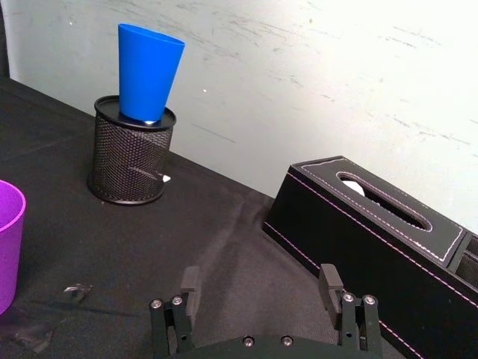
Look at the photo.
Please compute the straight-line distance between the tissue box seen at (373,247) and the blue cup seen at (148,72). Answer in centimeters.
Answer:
I get 26.7 cm.
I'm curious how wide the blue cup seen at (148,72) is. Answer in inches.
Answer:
I'd say 2.0 in.
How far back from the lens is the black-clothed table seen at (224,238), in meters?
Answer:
Its depth is about 0.332 m.
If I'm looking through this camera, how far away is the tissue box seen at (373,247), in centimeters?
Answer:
It's about 27.7 cm away.
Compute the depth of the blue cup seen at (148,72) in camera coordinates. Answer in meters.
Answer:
That's 0.271 m.
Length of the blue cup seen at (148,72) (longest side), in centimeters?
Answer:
Roughly 9.5 cm at its longest.
